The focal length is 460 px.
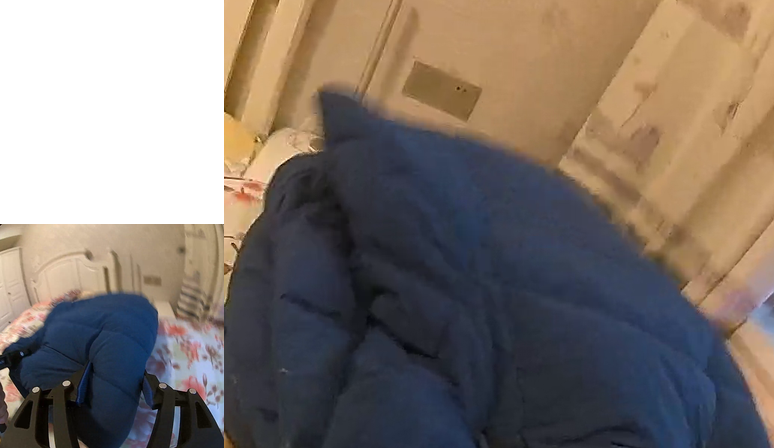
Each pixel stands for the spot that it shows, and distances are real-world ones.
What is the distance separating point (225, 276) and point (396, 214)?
16.9cm

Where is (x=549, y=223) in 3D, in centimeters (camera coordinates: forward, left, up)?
(21.1, -2.3, 0.1)

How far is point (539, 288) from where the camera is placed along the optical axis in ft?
0.551

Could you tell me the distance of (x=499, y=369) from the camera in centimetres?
13.4

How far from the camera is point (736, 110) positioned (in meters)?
0.754

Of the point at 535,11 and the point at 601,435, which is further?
the point at 535,11

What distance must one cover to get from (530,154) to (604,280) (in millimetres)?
1057

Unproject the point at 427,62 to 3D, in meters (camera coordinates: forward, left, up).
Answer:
(1.050, 0.149, 0.387)

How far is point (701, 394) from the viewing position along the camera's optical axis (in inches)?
6.87

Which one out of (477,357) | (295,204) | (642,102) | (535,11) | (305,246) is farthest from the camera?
(535,11)

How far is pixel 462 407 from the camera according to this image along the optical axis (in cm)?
11.3

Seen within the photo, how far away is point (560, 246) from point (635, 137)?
0.780m

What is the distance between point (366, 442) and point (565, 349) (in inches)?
3.10

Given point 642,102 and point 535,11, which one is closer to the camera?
point 642,102

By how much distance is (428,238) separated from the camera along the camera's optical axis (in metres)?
0.148

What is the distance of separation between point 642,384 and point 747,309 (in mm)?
551

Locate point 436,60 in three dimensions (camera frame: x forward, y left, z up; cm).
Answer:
(105.5, 12.9, 39.1)

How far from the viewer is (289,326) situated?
125 mm

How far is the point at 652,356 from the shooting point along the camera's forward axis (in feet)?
0.545

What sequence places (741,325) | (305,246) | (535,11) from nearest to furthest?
1. (305,246)
2. (741,325)
3. (535,11)

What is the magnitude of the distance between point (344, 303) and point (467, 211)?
0.061 m

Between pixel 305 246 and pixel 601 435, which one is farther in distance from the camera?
pixel 305 246

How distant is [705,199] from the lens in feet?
2.447
